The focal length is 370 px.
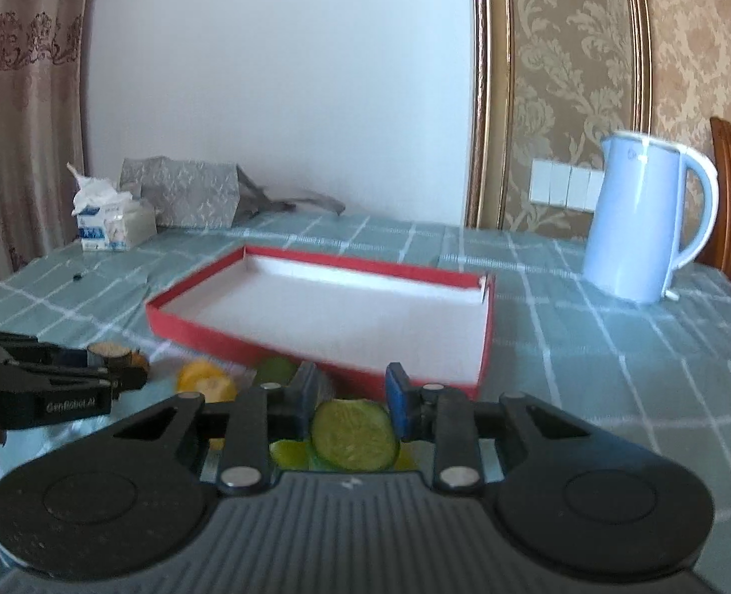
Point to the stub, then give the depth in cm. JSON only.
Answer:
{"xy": [109, 355], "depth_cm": 21.0}

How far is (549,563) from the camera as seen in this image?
37mm

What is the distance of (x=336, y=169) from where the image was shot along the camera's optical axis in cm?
85.7

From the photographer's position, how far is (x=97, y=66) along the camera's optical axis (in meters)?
0.834

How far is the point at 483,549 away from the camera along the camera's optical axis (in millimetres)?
41

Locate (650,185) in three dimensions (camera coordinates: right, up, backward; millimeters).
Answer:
(388, 144, -380)

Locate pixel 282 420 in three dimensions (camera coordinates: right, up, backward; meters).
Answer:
(-0.021, -0.031, -0.089)

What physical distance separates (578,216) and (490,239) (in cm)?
24.8

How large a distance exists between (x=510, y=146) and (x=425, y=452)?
2.148ft

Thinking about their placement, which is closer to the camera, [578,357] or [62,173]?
[578,357]

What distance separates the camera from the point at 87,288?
1.377 ft

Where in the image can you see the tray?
[312, 347]

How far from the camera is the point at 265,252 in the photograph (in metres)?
0.472

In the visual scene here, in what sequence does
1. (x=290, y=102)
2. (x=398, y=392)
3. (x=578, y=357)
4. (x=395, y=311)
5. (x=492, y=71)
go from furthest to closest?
1. (x=290, y=102)
2. (x=492, y=71)
3. (x=395, y=311)
4. (x=578, y=357)
5. (x=398, y=392)

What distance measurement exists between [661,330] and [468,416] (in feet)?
1.480

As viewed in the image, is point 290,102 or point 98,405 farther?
point 290,102

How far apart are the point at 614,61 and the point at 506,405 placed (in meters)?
0.835

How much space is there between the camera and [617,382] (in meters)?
0.286

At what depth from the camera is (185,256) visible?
52.5 centimetres
